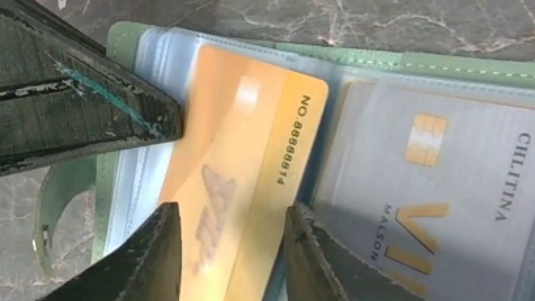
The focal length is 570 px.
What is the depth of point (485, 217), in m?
0.124
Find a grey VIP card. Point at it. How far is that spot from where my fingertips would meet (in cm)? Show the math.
Where the fingertips would meet: pixel (233, 213), depth: about 15.0 cm
Grey VIP card: pixel (440, 160), depth: about 13.2 cm
Forward = object depth - fingertip depth = 13.2 - 15.0 = -1.8 cm
Right of the fingertips: about 4.9 cm
Down from the fingertips: about -1.4 cm
Total distance = sqrt(forward^2 + right^2 + down^2) = sqrt((-1.8)^2 + 4.9^2 + (-1.4)^2) = 5.4 cm
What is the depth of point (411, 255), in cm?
13.4
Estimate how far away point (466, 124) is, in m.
0.129
